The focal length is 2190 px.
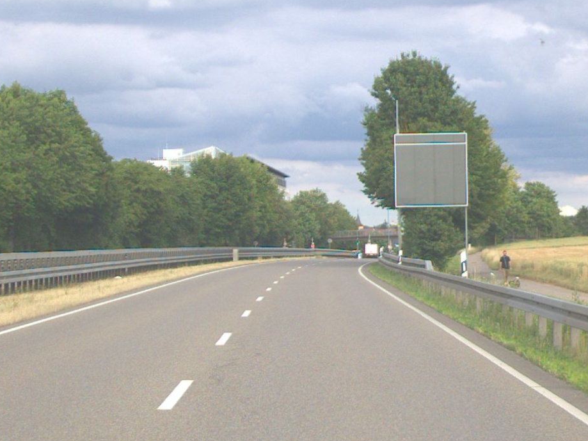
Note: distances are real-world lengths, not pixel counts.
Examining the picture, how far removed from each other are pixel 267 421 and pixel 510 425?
2.07m

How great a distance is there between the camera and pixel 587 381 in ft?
77.1

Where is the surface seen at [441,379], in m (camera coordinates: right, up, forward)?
(1.62, -1.73, 24.01)

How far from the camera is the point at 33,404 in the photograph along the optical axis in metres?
19.9

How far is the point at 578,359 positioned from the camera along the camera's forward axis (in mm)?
27668

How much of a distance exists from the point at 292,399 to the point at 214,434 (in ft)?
12.3

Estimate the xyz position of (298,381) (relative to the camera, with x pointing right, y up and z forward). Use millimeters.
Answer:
(45, -1713, 23407)

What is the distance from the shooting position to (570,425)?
18083 millimetres

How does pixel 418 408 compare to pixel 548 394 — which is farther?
pixel 548 394

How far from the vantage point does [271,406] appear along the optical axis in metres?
20.2

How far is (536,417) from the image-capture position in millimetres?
19044

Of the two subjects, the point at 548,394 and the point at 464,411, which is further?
the point at 548,394

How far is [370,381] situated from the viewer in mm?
23417

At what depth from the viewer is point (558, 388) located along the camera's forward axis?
74.5 ft

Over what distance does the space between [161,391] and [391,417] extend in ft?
12.7

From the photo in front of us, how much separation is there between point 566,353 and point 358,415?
10346mm

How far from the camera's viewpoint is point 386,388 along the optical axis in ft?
73.3

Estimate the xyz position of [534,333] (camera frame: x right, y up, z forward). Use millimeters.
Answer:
(3689, -1720, 33567)

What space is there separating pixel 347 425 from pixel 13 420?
2813 millimetres

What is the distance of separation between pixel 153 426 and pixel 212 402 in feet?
7.96
